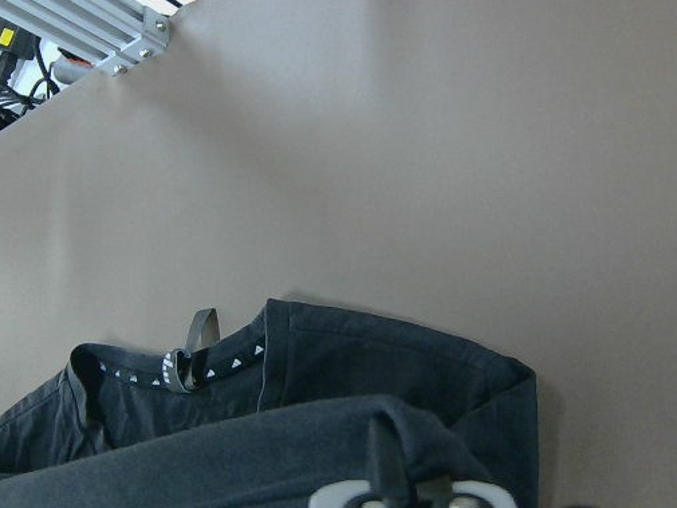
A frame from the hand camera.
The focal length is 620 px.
Of the two, point column 28, row 377 and point column 449, row 350, the farther is point column 28, row 377.
Straight-line distance, point column 532, row 437 to point column 449, row 350: 5.5 cm.
The camera is separated from point column 280, row 469 by 21.1 cm.
The depth of point column 567, row 327 is 29.2 cm.
Point column 280, row 469 and point column 567, row 327 sit about 15.5 cm from each other.
